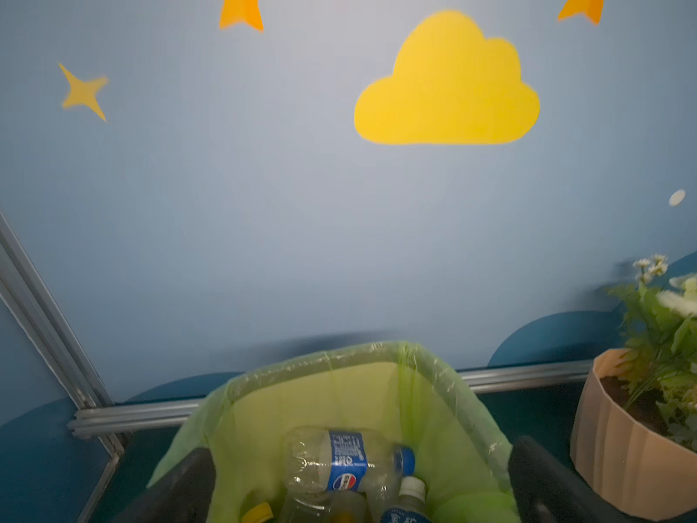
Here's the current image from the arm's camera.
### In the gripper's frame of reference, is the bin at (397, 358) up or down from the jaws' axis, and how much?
down: 12.0 cm

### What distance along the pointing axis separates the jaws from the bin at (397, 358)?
approximately 19.1 cm

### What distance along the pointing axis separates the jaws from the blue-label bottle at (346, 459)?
approximately 14.9 cm

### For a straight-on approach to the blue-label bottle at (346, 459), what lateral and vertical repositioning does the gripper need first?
left: 0.7 cm and down: 21.5 cm

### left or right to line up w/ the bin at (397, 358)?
right

